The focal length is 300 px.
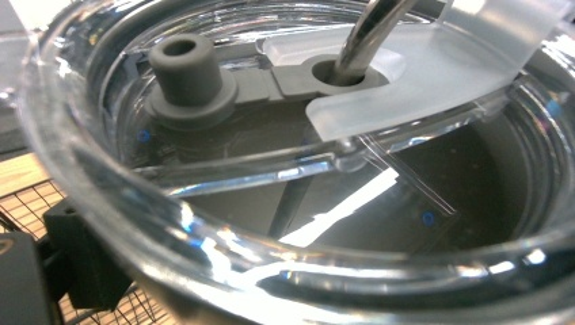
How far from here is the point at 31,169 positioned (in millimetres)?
370

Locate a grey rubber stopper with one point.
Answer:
[186, 72]

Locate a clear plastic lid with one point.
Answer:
(299, 224)

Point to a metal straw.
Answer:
(369, 34)
